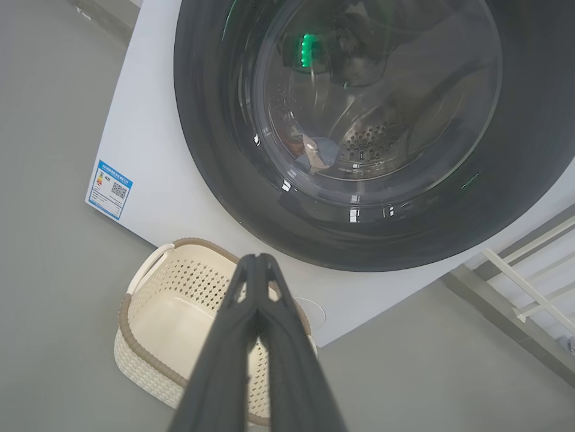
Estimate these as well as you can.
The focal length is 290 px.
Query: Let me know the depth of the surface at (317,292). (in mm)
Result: Close to 577 millimetres.
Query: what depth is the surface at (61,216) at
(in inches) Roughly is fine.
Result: I'd estimate 21 inches.
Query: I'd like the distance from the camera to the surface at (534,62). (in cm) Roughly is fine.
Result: Around 33 centimetres.
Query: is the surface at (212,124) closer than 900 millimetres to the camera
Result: Yes.
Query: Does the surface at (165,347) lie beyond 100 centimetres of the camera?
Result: No.
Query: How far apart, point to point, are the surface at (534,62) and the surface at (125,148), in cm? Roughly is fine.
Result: Just about 56 centimetres.
